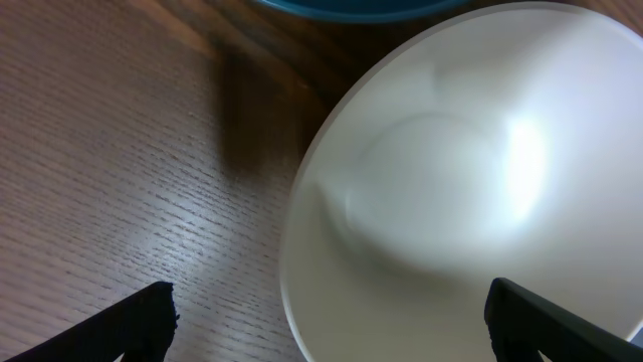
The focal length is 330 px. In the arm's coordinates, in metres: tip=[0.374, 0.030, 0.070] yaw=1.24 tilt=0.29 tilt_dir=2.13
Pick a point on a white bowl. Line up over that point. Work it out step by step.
White bowl: pixel (469, 180)
Spot straight below the gripper: (305, 248)
Offset right in the image ≈ 0.100 m
Offset up in the image ≈ 0.013 m
Image right, in the arm's axes = (cos(yaw), sin(yaw)) = (cos(1.24), sin(1.24)) = (0.325, 0.946)
Image up, in the arm's axes = (-sin(yaw), cos(yaw)) = (-0.946, 0.325)
Move = offset right × image right + offset up × image up = 0.100 × (0.325, 0.946) + 0.013 × (-0.946, 0.325) = (0.020, 0.099) m
Goal = tip + move = (0.374, 0.030) + (0.020, 0.099) = (0.394, 0.129) m
Length of the move = √(0.020² + 0.099²) = 0.101 m
Lined up to begin with (within 0.02 m)? 0.101 ≥ 0.02, so no
